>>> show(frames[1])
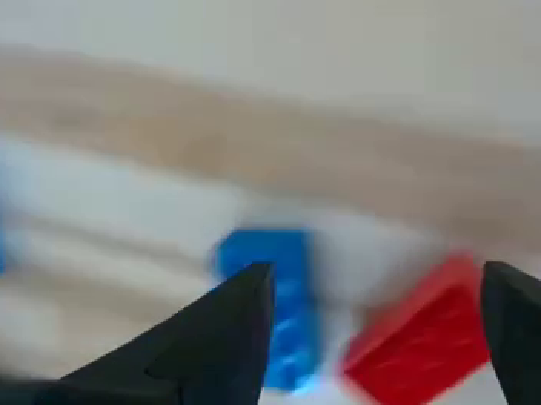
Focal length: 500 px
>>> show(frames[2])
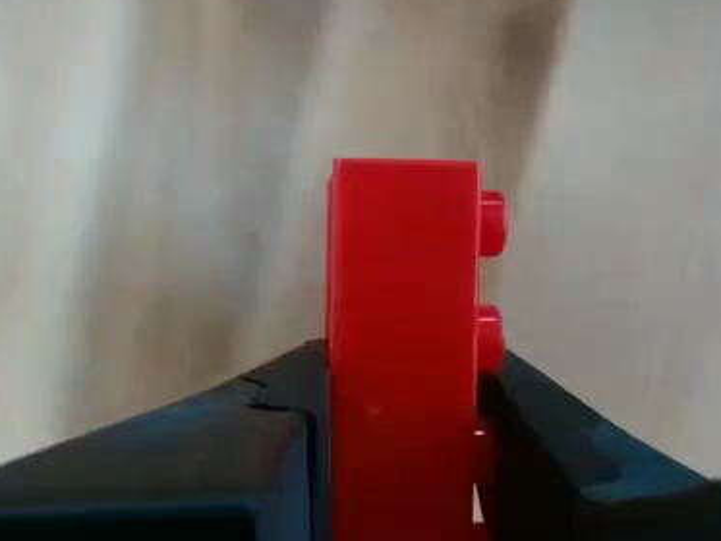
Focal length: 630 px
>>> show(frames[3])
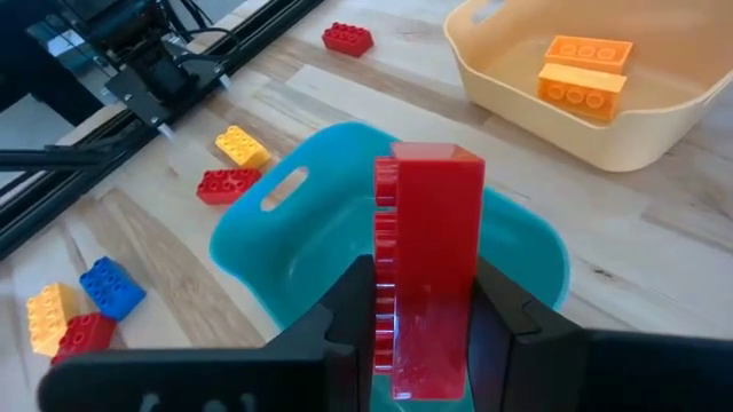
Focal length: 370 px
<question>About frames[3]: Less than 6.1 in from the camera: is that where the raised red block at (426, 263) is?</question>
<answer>yep</answer>
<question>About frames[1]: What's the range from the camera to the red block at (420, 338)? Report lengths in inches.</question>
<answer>6.8 in</answer>
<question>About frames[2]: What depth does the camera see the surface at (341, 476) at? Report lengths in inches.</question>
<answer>3.2 in</answer>
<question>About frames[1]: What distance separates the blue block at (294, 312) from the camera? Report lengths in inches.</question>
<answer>7.6 in</answer>
